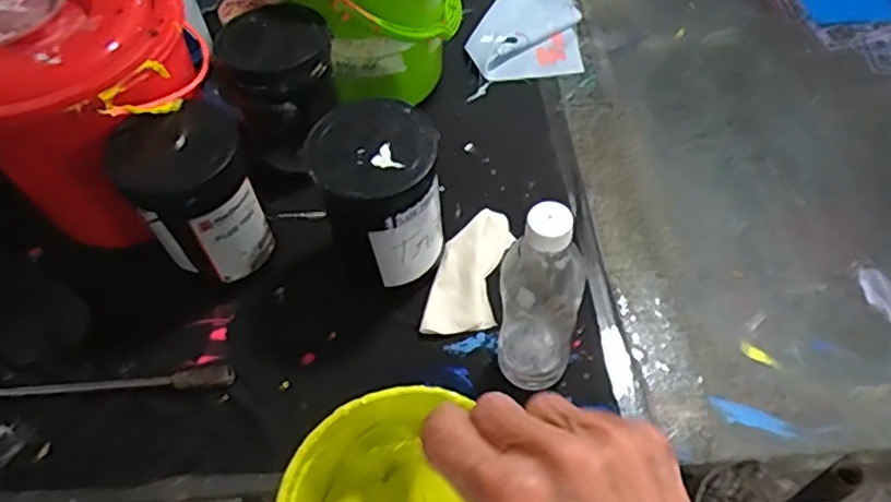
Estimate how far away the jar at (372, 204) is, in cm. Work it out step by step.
Edge pixels: (384, 98), (385, 287)
Physical span ≈ 17.1 cm
Span in pixels = √((385 − 384)² + (287 − 98)²) = 189 px
Focal length ≈ 660 px
Distance = focal length × physical span ÷ span in pixels = 660 × 17.1 ÷ 189 = 59.7 cm
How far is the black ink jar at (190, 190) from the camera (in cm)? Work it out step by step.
Edge pixels: (184, 103), (242, 279)
Physical span ≈ 17.4 cm
Span in pixels = √((242 − 184)² + (279 − 103)²) = 185 px
Distance = focal length × physical span ÷ span in pixels = 660 × 17.4 ÷ 185 = 62.1 cm
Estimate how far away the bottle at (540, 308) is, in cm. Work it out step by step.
Edge pixels: (544, 200), (539, 390)
Physical span ≈ 14.4 cm
Span in pixels = √((544 − 539)² + (390 − 200)²) = 190 px
Distance = focal length × physical span ÷ span in pixels = 660 × 14.4 ÷ 190 = 50.0 cm
